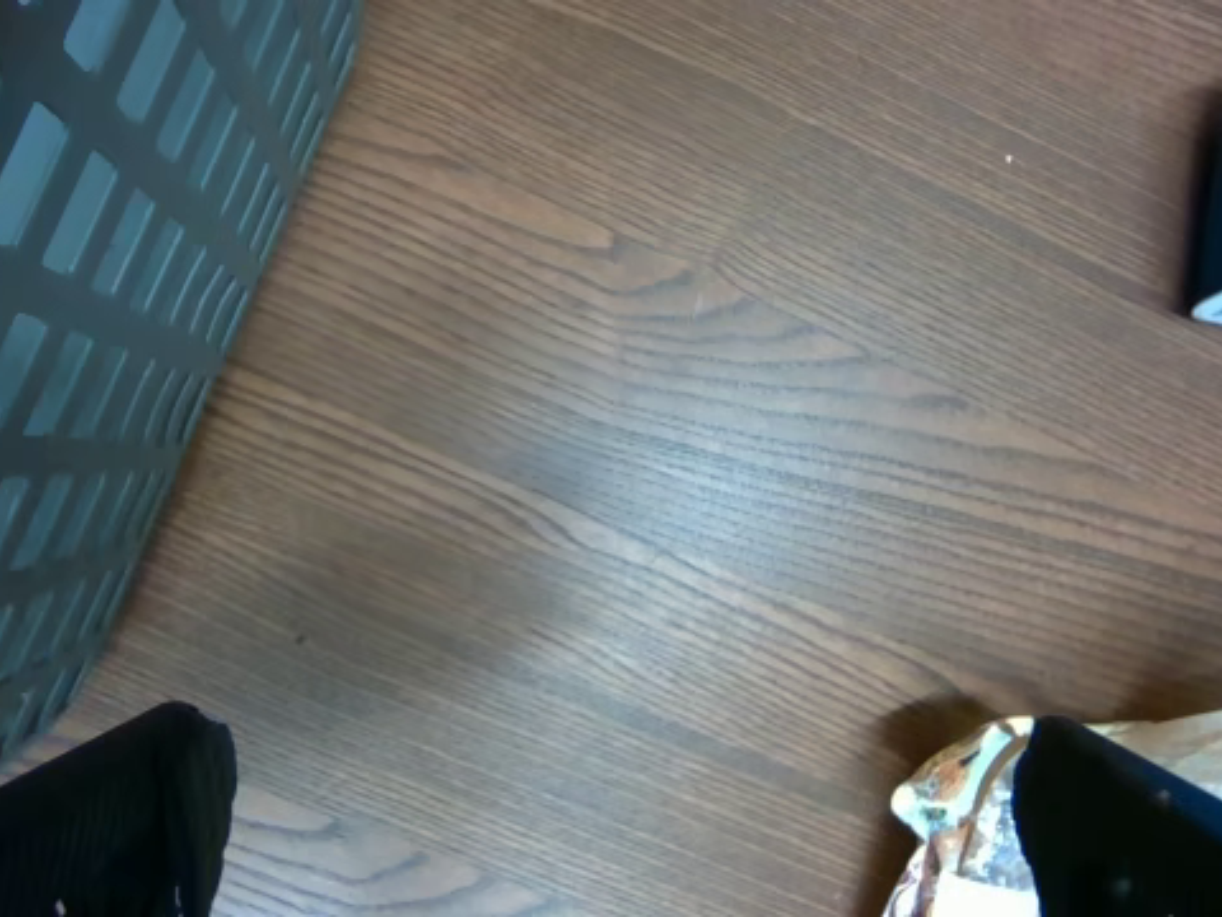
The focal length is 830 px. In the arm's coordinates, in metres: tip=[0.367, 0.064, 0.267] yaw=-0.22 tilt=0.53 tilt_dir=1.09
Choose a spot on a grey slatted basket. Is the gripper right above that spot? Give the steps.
Grey slatted basket: pixel (57, 161)
Where the gripper would land: (521, 568)
Error right in the picture ≈ -0.100 m
Error up in the picture ≈ 0.095 m
Picture right, in the arm's axes = (cos(yaw), sin(yaw)) = (cos(-0.22), sin(-0.22)) = (0.976, -0.218)
Picture up, in the arm's axes = (-sin(yaw), cos(yaw)) = (0.218, 0.976)
Move = error right * picture right + error up * picture up = -0.100 * (0.976, -0.218) + 0.095 * (0.218, 0.976) = (-0.077, 0.115) m
Goal = tip + move = (0.367, 0.064) + (-0.077, 0.115) = (0.290, 0.179) m
Distance to move = sqrt((-0.077)^2 + 0.115^2) = 0.138 m
Lined up (within 0.02 m)? 0.138 >= 0.02, so no
